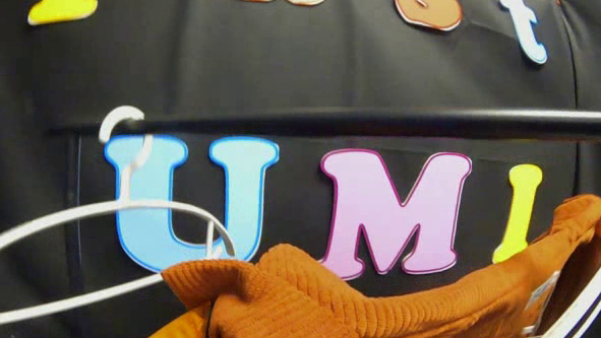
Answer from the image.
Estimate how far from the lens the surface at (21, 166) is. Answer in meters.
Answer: 0.494
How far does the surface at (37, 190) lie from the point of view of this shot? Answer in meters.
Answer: 0.505
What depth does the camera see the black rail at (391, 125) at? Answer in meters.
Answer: 0.171
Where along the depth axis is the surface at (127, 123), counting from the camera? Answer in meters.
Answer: 0.244
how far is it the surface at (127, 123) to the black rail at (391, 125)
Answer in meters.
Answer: 0.208
